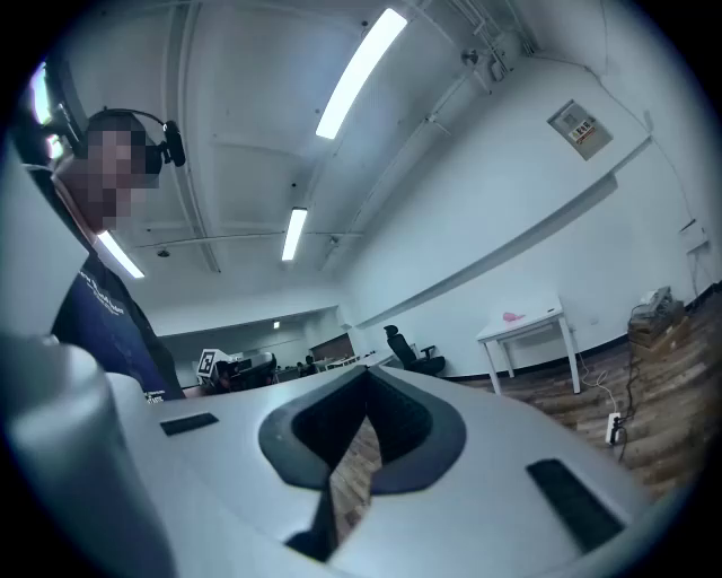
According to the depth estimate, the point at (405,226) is 2.40 m from the camera.
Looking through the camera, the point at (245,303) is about 3.08 m away.
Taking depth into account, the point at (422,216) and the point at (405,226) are 0.32 m apart.
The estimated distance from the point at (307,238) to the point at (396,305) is 2.04 m.
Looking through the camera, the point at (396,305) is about 2.76 m away.
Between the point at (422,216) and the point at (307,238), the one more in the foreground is the point at (422,216).
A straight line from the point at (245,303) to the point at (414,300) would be 3.31 m long.
